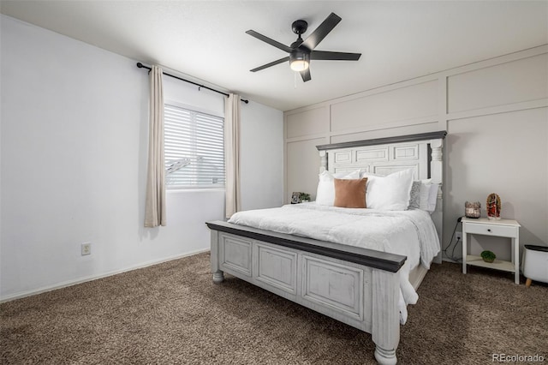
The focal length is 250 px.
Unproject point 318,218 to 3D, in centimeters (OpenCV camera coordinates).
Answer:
(40, 33, 222)

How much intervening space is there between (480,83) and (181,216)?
13.7 feet

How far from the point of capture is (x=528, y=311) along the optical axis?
195cm

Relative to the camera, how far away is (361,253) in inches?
58.0

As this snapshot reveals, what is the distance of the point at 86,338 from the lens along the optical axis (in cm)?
162

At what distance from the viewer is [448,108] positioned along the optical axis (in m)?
3.25

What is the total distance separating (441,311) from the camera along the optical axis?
6.37 ft

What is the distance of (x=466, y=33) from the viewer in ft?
8.10

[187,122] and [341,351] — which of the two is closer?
[341,351]

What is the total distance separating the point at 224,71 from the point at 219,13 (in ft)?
3.76

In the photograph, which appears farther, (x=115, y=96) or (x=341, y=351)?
(x=115, y=96)

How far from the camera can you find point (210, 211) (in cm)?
379

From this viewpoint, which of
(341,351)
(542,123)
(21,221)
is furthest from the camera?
(542,123)

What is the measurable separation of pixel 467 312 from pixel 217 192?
3.22m

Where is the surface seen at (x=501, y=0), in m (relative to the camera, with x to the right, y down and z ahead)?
(1.85, -1.48, 2.02)

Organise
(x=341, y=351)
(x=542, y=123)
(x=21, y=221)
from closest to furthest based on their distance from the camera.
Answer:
(x=341, y=351) → (x=21, y=221) → (x=542, y=123)

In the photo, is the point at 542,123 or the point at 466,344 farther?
the point at 542,123

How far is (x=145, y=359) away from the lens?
1.43 metres

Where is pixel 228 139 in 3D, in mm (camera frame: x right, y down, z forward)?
(-728, -687, 3943)

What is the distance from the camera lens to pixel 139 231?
9.87 feet

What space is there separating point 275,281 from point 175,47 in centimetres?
261

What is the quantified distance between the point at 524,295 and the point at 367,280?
1.91 m

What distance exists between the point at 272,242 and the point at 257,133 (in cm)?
291
